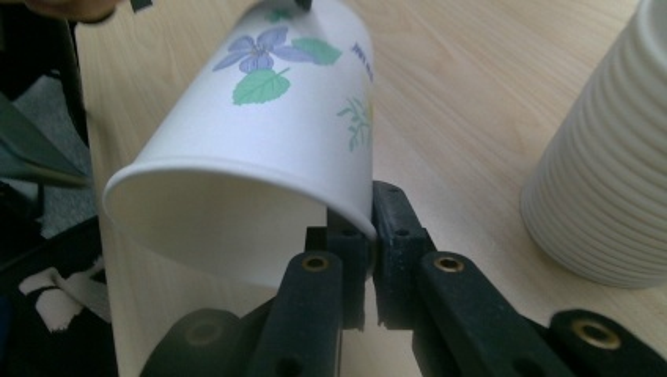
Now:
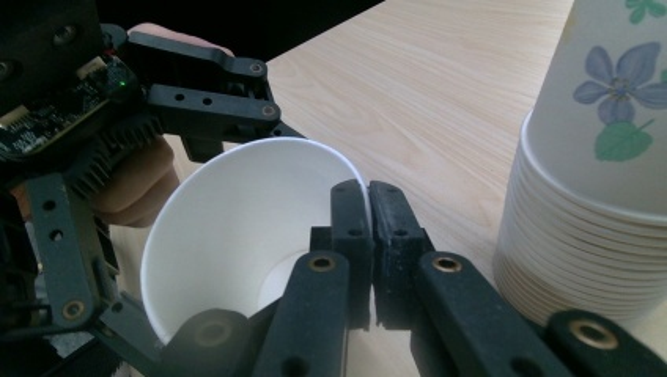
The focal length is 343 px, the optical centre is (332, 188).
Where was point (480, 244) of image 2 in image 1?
[509, 172]
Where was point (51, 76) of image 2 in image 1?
out of view
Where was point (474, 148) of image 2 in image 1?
[518, 64]
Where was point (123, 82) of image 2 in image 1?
out of view
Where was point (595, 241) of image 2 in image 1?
out of view
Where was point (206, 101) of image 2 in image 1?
out of view
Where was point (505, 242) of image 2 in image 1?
[552, 168]
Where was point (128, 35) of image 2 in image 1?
out of view
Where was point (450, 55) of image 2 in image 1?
out of view
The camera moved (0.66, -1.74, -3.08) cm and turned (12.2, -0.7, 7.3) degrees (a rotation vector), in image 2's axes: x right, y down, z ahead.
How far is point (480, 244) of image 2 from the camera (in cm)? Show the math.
Same point in image 1: (509, 172)
Lens distortion: small
Without the rotation = (509, 172) rotated by (-12.2, 0.7, -7.3) degrees = (517, 222)
Parallax in x = 517 - 480 = 37 px
Pixels from centre = 517 - 332 = 185 px
Depth = (focal length * move right - pixels from centre * move ahead) / parallax = (343 * 0.66 - 185 * (-3.08)) / 37 = (226.38 - (-569.8)) / 37 = 796.18 / 37 = 21.5 cm
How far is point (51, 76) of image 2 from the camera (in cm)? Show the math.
Same point in image 1: out of view, so can't triangulate
Depth by eye ~ 10.7 cm
